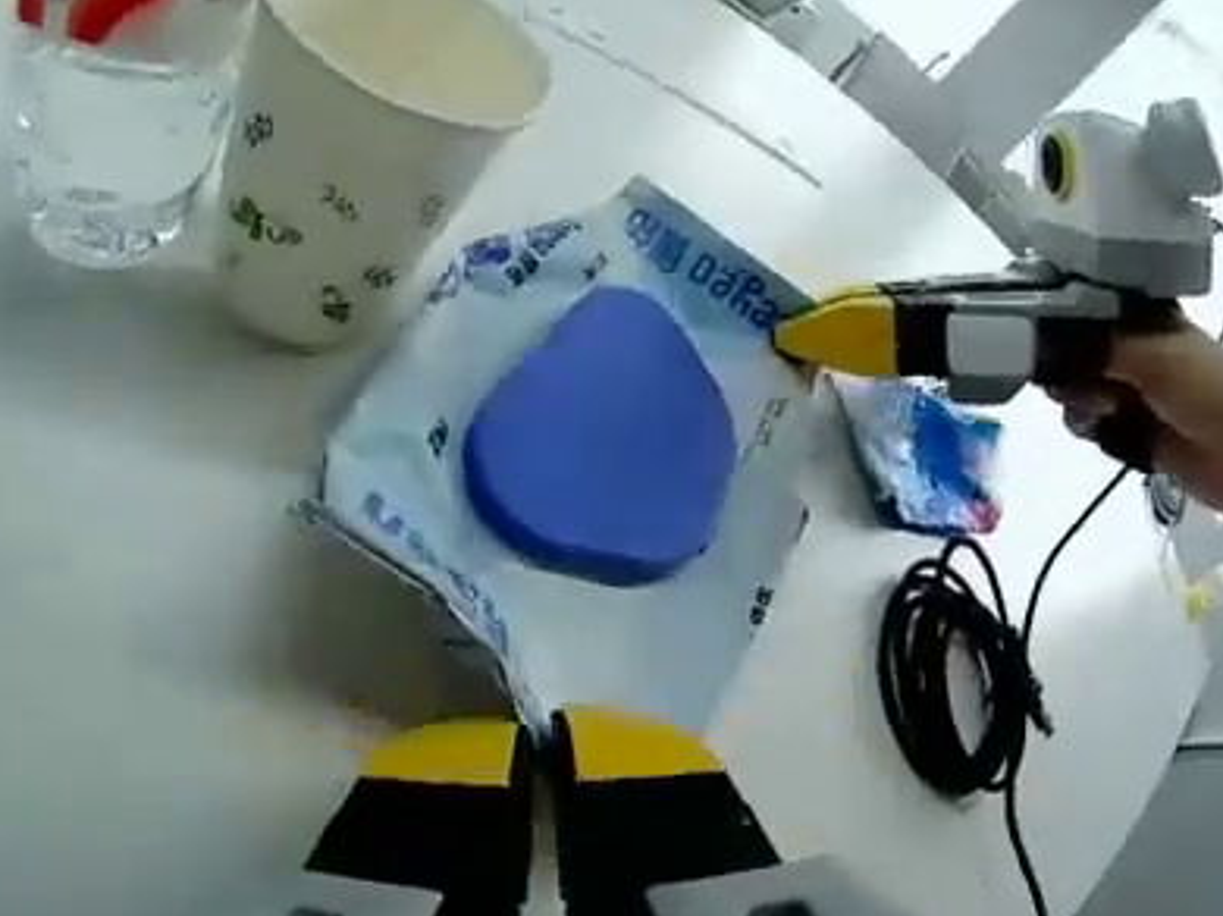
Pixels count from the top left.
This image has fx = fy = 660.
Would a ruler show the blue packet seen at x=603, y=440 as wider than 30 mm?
Yes.
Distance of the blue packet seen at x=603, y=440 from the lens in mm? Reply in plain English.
Its depth is about 175 mm.
